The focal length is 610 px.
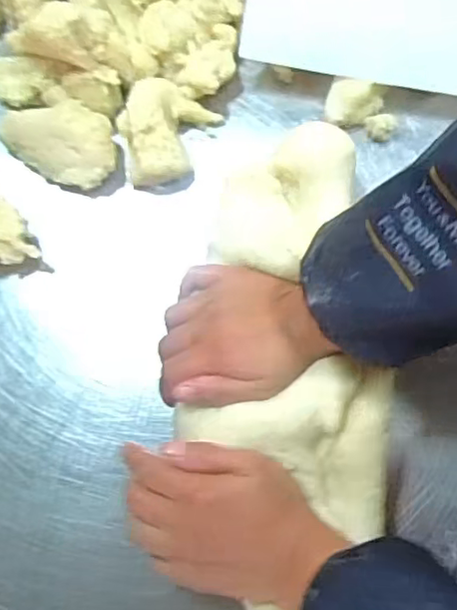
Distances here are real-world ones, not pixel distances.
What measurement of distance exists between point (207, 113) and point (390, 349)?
26.6 centimetres

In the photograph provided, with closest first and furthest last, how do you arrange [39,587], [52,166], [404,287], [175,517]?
[404,287], [175,517], [39,587], [52,166]

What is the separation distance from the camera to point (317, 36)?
527 mm

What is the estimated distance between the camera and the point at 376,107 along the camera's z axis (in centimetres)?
48.4

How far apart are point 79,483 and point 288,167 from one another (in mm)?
270

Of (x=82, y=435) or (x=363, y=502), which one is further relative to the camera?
(x=82, y=435)

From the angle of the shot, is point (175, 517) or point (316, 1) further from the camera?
point (316, 1)

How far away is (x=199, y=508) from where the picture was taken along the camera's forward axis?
36.3 cm

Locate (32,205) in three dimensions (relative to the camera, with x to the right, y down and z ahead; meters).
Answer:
(-0.151, -0.077, 0.515)

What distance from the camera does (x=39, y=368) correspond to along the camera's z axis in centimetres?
47.1

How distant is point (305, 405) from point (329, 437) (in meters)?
0.032

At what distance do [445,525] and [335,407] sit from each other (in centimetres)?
12.7

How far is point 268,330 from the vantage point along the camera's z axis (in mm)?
385

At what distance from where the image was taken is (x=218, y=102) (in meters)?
0.517

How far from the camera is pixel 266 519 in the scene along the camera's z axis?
1.141 feet

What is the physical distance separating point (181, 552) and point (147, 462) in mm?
58

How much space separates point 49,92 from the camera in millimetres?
502

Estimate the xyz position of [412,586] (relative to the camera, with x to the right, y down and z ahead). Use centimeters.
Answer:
(8.5, 13.1, 26.5)

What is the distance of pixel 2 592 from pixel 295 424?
23.9 cm

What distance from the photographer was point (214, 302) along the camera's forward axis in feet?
1.325

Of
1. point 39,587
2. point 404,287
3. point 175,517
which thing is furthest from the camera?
point 39,587

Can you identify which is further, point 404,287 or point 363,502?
point 363,502

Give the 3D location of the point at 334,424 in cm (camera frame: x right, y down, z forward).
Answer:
(6.8, 7.6, 37.4)
